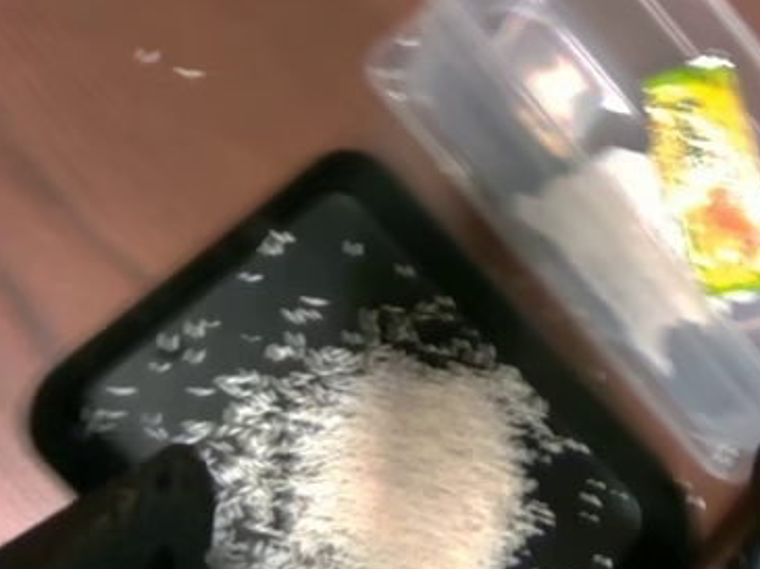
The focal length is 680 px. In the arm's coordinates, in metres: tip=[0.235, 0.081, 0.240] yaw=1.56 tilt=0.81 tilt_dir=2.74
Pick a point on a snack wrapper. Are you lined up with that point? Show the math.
Snack wrapper: at (702, 132)
Spot straight below the gripper: (278, 441)
Offset right in the picture ≈ 0.203 m
Offset up in the picture ≈ 0.164 m
Picture right, in the arm's axes = (cos(yaw), sin(yaw)) = (cos(1.56), sin(1.56)) = (0.011, 1.000)
Picture up, in the arm's axes = (-sin(yaw), cos(yaw)) = (-1.000, 0.011)
Move = offset right * picture right + offset up * picture up = 0.203 * (0.011, 1.000) + 0.164 * (-1.000, 0.011) = (-0.162, 0.205) m
Goal = tip + move = (0.235, 0.081) + (-0.162, 0.205) = (0.073, 0.286) m
Distance to move = sqrt((-0.162)^2 + 0.205^2) = 0.261 m
Lined up (within 0.02 m)? 0.261 >= 0.02, so no
